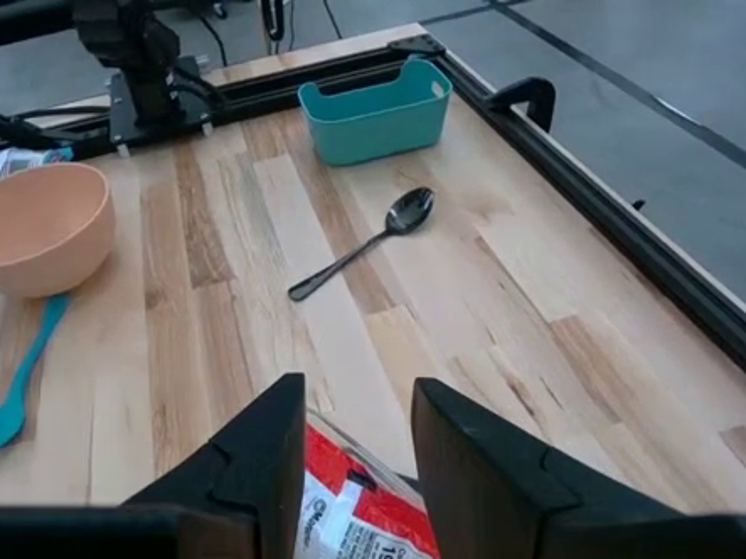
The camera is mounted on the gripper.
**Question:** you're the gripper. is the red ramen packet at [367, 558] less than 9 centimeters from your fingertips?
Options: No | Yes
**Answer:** No

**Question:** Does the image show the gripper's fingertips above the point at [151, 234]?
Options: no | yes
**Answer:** no

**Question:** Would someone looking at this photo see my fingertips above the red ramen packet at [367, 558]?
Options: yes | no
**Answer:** yes

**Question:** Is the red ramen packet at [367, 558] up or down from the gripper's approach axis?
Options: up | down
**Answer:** down

